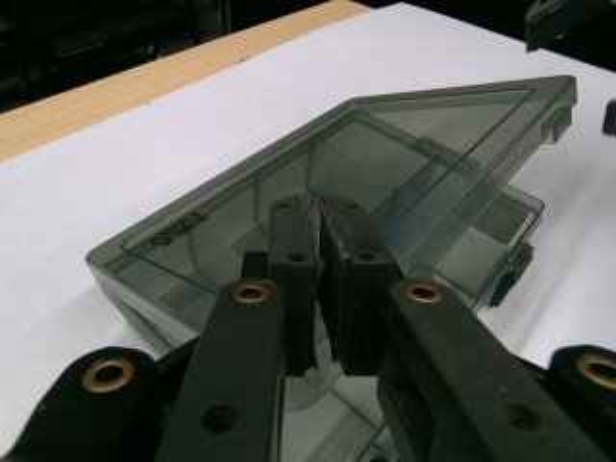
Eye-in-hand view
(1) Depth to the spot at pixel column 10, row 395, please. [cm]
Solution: 17.9 cm.
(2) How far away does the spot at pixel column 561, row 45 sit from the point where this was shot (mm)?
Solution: 538 mm.
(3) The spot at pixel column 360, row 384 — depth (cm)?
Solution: 19.8 cm.
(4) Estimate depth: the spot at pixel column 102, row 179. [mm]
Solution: 278 mm.
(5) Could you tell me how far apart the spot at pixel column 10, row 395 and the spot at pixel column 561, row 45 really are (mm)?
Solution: 653 mm.
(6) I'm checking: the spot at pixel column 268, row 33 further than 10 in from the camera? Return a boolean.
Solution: True
